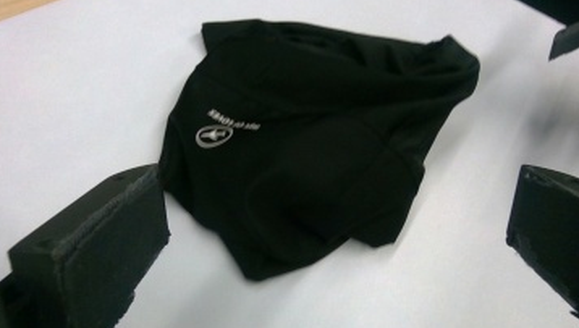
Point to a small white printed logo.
(212, 134)
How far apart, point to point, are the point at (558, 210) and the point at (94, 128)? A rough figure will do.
278 millimeters
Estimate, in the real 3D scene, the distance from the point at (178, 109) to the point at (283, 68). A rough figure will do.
80 millimeters
